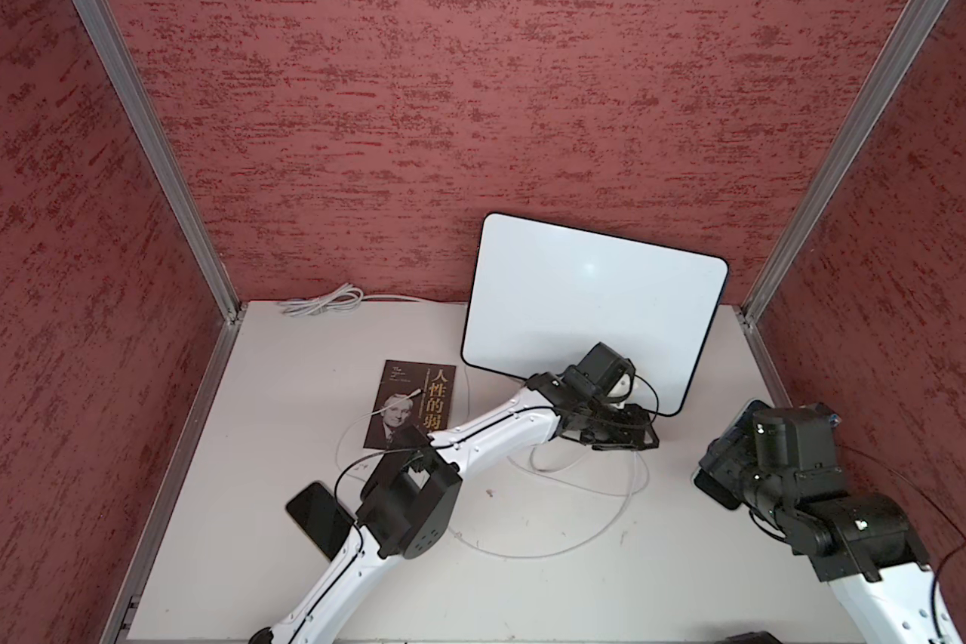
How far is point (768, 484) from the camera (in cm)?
58.1
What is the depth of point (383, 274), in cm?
120.9
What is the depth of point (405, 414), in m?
1.033
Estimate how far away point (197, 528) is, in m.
0.903
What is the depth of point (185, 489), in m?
0.950
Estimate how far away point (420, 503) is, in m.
0.586
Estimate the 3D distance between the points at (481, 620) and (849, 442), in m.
0.715
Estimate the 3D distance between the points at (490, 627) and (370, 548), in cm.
30.6
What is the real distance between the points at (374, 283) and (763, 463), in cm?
88.2
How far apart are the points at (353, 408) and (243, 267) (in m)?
0.426
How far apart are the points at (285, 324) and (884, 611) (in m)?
1.094
